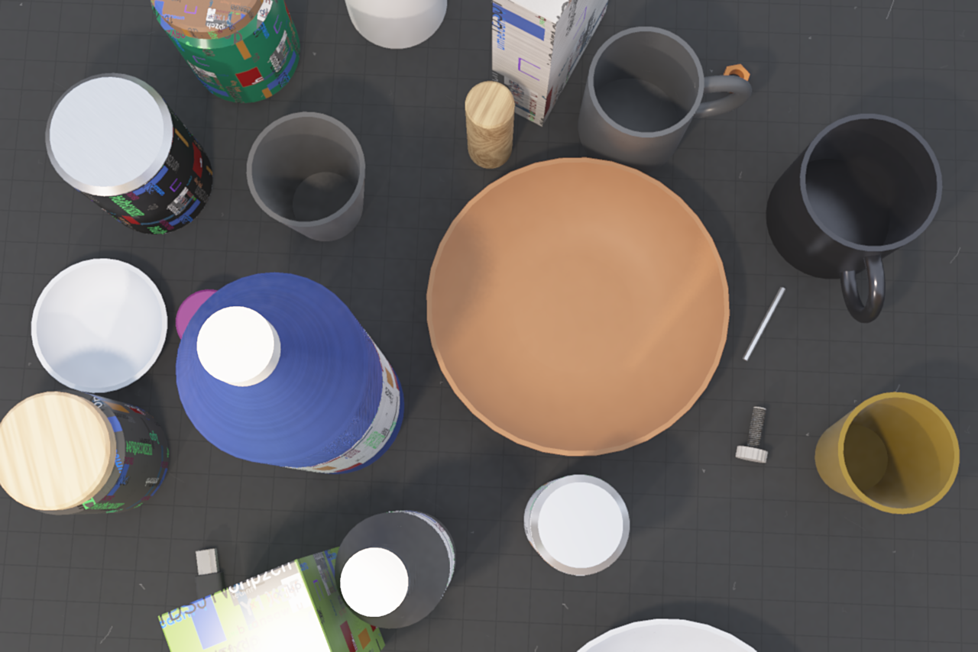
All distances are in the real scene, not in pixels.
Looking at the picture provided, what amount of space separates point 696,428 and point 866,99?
0.25 meters

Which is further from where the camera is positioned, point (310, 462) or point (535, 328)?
point (535, 328)

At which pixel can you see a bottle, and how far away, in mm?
(395, 567), 535 mm

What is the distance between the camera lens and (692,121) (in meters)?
0.80

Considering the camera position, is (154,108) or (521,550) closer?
(154,108)

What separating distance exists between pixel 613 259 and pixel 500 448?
14.5cm

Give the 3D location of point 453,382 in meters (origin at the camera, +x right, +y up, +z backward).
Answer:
(-0.022, -0.035, -0.738)

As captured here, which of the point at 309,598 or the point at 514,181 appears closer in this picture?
the point at 309,598

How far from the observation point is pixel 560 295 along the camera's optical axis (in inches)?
30.83

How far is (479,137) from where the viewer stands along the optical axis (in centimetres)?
73.5

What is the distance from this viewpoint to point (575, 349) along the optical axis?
2.552ft

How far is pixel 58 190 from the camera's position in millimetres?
798

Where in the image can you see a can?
[577, 524]

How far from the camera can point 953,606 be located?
0.76 m

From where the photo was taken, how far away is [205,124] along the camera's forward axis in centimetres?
80.4

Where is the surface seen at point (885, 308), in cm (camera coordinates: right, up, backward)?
(26.2, 1.1, -78.5)

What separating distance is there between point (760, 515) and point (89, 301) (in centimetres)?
45.8

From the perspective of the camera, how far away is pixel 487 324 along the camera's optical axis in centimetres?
77.7

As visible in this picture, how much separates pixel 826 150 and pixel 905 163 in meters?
0.05
